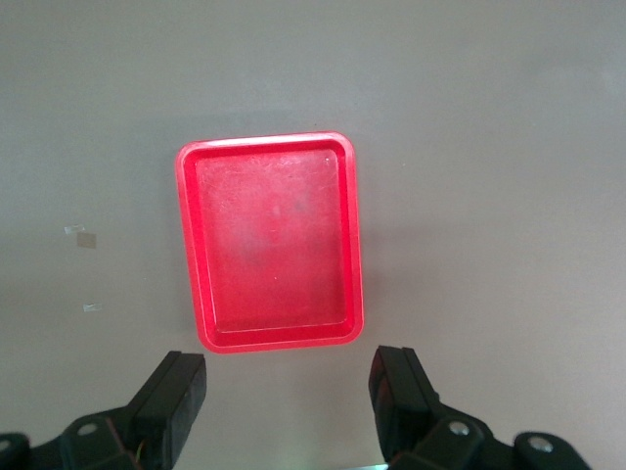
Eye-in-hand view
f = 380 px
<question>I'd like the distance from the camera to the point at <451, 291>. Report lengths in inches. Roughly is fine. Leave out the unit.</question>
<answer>25</answer>
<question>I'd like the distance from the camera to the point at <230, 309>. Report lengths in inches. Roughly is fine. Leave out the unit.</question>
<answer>24</answer>
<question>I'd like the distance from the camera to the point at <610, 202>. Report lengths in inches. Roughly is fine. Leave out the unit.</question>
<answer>24</answer>
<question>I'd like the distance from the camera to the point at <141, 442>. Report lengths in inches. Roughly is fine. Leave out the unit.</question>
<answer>6</answer>
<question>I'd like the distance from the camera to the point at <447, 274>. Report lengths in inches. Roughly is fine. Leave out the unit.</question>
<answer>25</answer>
